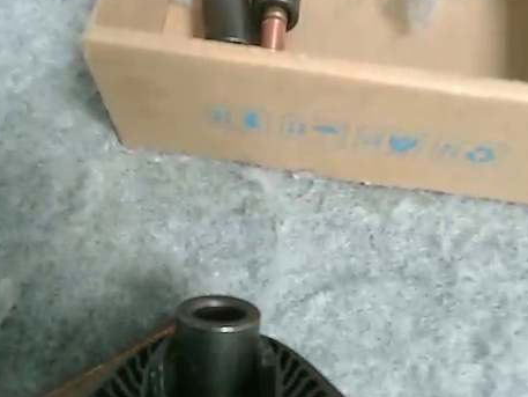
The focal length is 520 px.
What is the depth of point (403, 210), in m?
0.17
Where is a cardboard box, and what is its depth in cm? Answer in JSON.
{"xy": [456, 105], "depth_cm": 13.3}
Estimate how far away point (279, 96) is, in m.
0.14
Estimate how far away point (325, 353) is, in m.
0.15
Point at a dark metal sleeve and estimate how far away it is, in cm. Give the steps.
Position in the image: (213, 350)
Edge pixels: (174, 380), (253, 384)
Span in pixels = sqrt((253 - 174)^2 + (384 - 380)^2) = 79 px
Actual span ≈ 1.8 cm
Depth = focal length * actual span / span in pixels = 520 * 1.8 / 79 = 11.8 cm
